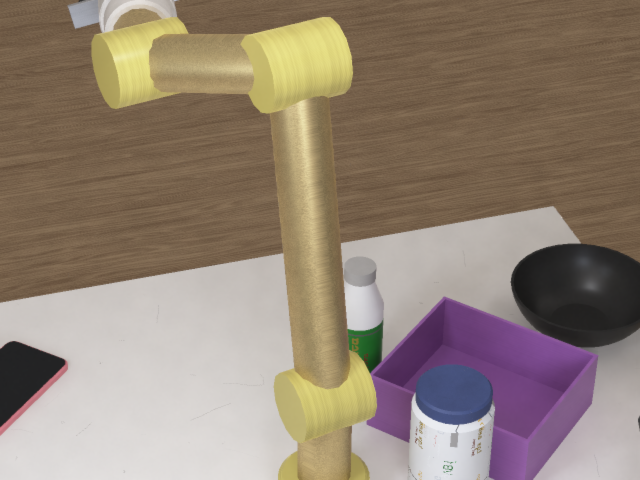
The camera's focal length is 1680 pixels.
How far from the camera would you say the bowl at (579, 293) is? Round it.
The bowl at (579, 293) is at a depth of 1.8m.

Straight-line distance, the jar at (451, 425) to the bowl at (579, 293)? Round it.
Measured point to point, the jar at (451, 425) and the bowl at (579, 293) are 0.4m apart.

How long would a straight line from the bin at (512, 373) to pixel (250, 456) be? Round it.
The bin at (512, 373) and pixel (250, 456) are 0.3m apart.

